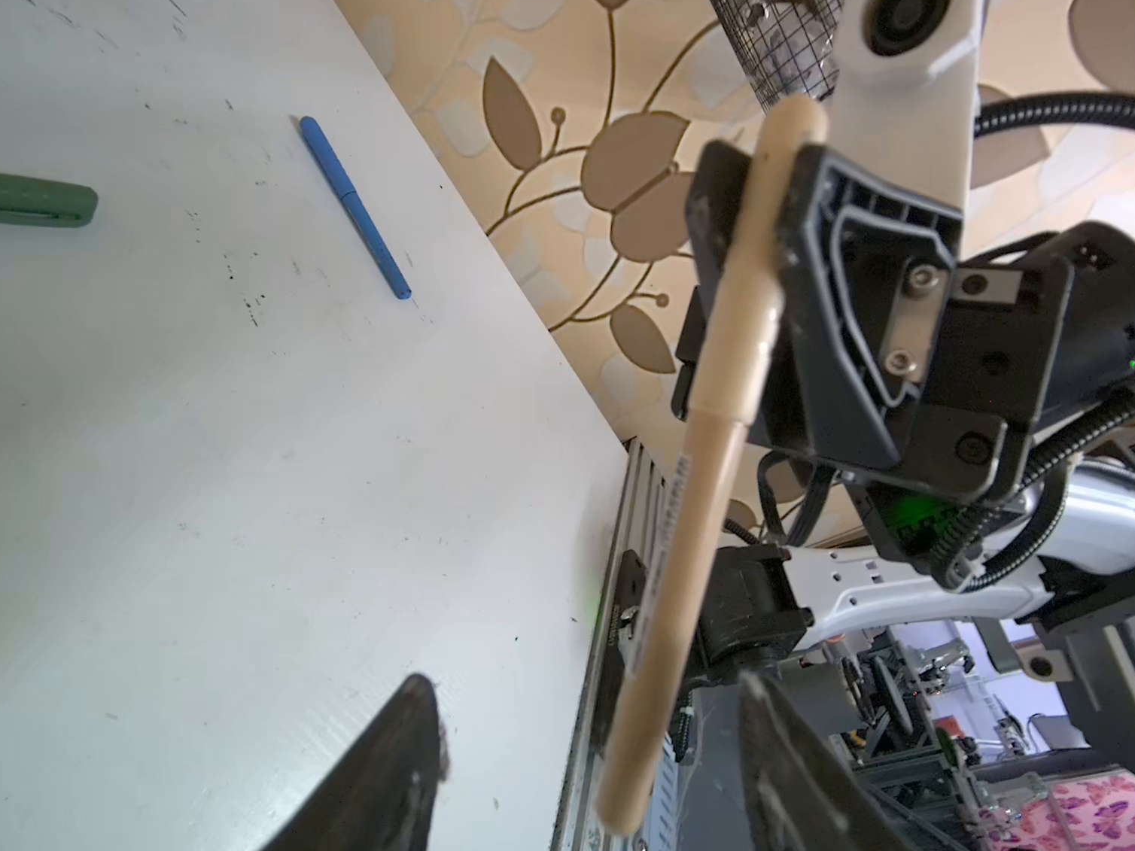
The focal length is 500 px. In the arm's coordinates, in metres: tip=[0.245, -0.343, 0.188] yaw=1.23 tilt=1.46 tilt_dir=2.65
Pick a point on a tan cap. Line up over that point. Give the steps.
Tan cap: pixel (753, 279)
Going straight down, the gripper lands: below the picture
Gap right in the picture: about -0.030 m
Gap up in the picture: about 0.042 m
Picture right, in the arm's axes = (cos(yaw), sin(yaw)) = (cos(1.23), sin(1.23)) = (0.334, 0.942)
Picture up, in the arm's axes = (-sin(yaw), cos(yaw)) = (-0.942, 0.334)
Move = gap right * picture right + gap up * picture up = -0.030 * (0.334, 0.942) + 0.042 * (-0.942, 0.334) = (-0.050, -0.014) m
New position = tip + move = (0.245, -0.343) + (-0.050, -0.014) = (0.195, -0.357) m
Length of the move = sqrt((-0.050)^2 + (-0.014)^2) = 0.052 m
Lined up before the move (within 0.02 m)? 0.052 >= 0.02, so no
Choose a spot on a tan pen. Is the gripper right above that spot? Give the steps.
Tan pen: pixel (698, 514)
Going straight down, the gripper lands: below the picture
Gap right in the picture: about -0.008 m
Gap up in the picture: about 0.020 m
Picture right, in the arm's axes = (cos(yaw), sin(yaw)) = (cos(1.23), sin(1.23)) = (0.334, 0.942)
Picture up, in the arm's axes = (-sin(yaw), cos(yaw)) = (-0.942, 0.334)
Move = gap right * picture right + gap up * picture up = -0.008 * (0.334, 0.942) + 0.020 * (-0.942, 0.334) = (-0.022, -0.001) m
New position = tip + move = (0.245, -0.343) + (-0.022, -0.001) = (0.223, -0.344) m
Length of the move = sqrt((-0.022)^2 + (-0.001)^2) = 0.022 m
Lined up (within 0.02 m)? 0.022 >= 0.02, so no
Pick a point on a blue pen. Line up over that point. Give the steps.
Blue pen: pixel (354, 204)
Going straight down, the gripper lands: below the picture
Gap right in the picture: about -0.093 m
Gap up in the picture: about 0.348 m
Picture right, in the arm's axes = (cos(yaw), sin(yaw)) = (cos(1.23), sin(1.23)) = (0.334, 0.942)
Picture up, in the arm's axes = (-sin(yaw), cos(yaw)) = (-0.942, 0.334)
Move = gap right * picture right + gap up * picture up = -0.093 * (0.334, 0.942) + 0.348 * (-0.942, 0.334) = (-0.359, 0.029) m
New position = tip + move = (0.245, -0.343) + (-0.359, 0.029) = (-0.114, -0.314) m
Length of the move = sqrt((-0.359)^2 + 0.029^2) = 0.360 m
Lined up before the move (within 0.02 m)? 0.360 >= 0.02, so no
